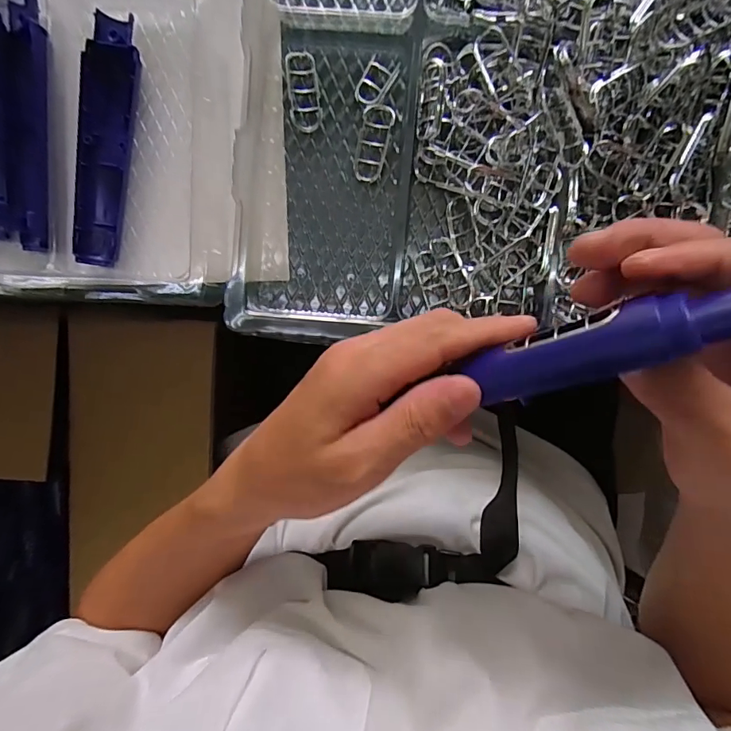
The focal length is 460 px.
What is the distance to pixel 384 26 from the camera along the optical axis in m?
0.323

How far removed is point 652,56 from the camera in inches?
11.07

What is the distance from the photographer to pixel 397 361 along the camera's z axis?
0.659ft

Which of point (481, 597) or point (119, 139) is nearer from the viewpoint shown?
point (481, 597)

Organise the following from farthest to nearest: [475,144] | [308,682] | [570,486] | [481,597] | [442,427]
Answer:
[570,486]
[475,144]
[481,597]
[308,682]
[442,427]

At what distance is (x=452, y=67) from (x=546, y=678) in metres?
0.379

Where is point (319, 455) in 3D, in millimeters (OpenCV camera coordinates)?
(-20, 40, 201)

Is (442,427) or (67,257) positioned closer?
(442,427)

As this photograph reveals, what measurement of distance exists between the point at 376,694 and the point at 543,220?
306 mm

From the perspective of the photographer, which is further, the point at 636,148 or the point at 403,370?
the point at 636,148

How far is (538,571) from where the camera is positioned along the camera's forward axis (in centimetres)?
30.9

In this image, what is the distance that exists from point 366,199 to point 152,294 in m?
0.166

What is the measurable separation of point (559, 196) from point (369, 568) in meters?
0.277

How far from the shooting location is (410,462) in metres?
0.380

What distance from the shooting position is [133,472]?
2.238 feet

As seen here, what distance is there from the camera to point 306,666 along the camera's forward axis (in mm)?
248

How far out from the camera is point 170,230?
34.2 cm

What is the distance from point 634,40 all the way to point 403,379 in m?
0.264

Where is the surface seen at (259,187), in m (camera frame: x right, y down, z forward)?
(-0.076, -0.127, 0.325)

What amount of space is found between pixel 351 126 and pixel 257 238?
106mm

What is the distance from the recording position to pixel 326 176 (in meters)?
0.333

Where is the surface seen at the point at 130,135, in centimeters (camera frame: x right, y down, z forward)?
(-17.2, -16.9, 33.4)

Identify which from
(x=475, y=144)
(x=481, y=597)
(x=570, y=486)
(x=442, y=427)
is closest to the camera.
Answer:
(x=442, y=427)
